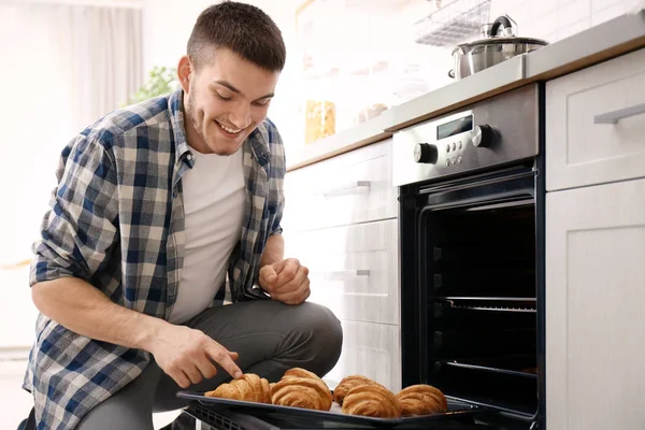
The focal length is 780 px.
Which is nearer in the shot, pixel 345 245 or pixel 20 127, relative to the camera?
pixel 345 245

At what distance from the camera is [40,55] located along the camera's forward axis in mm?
6035

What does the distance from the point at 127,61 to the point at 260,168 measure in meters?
4.73

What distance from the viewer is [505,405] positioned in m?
1.61

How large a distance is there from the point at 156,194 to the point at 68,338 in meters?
0.37

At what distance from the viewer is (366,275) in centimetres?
226

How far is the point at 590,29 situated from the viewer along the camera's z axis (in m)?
1.32

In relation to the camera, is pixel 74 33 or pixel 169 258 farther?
pixel 74 33

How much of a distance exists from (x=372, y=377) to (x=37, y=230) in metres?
4.39

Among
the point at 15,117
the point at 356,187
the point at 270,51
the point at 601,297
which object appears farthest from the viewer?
the point at 15,117

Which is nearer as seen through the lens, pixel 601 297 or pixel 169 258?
pixel 601 297

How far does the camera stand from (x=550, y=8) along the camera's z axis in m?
2.37

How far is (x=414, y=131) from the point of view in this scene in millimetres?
1949

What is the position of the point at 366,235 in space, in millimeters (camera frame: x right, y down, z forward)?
(126, 61, 2246)

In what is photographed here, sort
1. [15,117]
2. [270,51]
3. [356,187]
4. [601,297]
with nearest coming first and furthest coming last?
1. [601,297]
2. [270,51]
3. [356,187]
4. [15,117]

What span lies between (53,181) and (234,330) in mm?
4553

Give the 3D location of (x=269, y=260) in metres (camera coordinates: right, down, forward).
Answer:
(-0.14, 0.12, 2.04)

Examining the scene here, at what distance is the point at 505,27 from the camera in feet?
6.24

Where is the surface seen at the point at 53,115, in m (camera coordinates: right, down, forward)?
(-2.10, -0.77, 6.04)

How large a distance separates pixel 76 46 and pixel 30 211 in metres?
1.36

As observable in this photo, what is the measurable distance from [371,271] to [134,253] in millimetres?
758

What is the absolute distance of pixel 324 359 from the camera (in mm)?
1958

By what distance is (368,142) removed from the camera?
225cm
